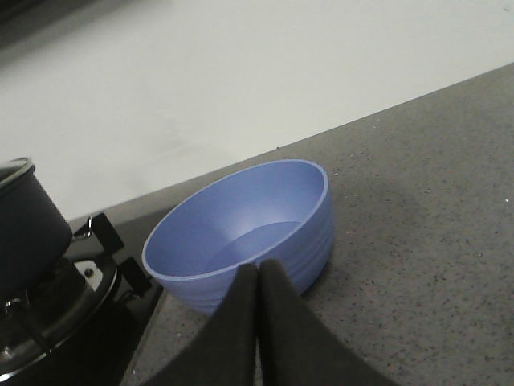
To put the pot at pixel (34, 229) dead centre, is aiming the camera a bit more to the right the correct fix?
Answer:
No.
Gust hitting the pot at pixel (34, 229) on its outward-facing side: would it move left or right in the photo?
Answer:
Right.
